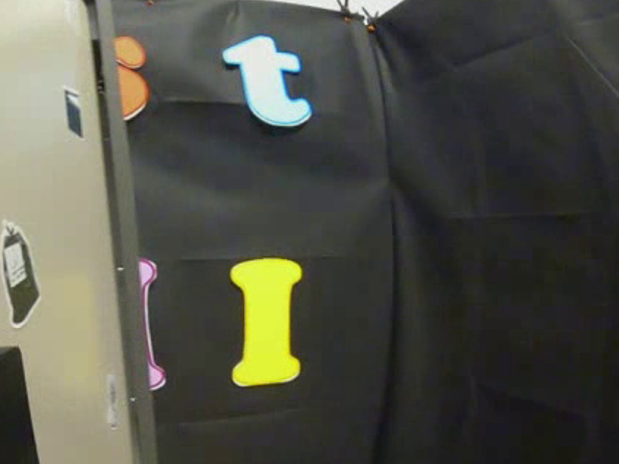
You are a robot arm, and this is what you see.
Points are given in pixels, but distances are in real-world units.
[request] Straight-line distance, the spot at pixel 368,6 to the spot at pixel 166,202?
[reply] approx. 34.2 in
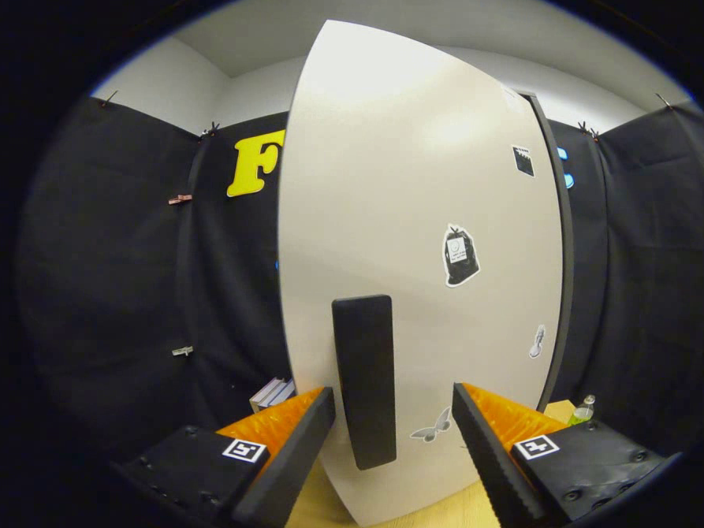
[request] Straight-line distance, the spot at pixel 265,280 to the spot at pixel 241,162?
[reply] approx. 21.0 in
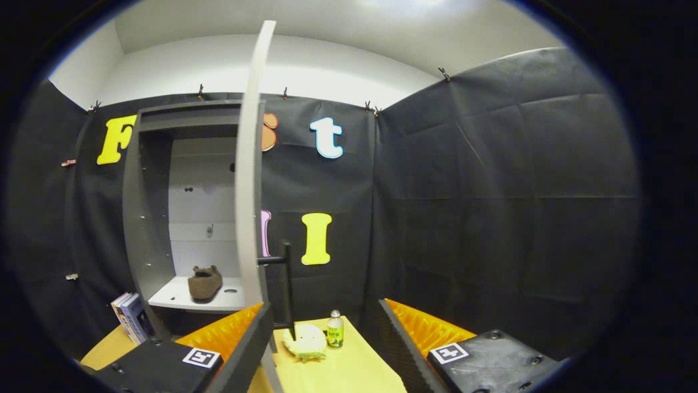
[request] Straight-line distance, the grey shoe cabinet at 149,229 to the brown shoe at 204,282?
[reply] approx. 10.1 in
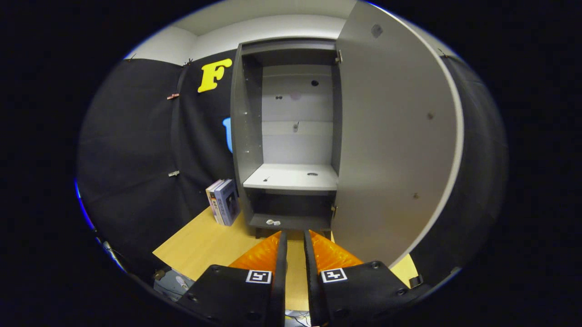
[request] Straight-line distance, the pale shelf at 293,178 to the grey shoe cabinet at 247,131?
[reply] approx. 10.2 in
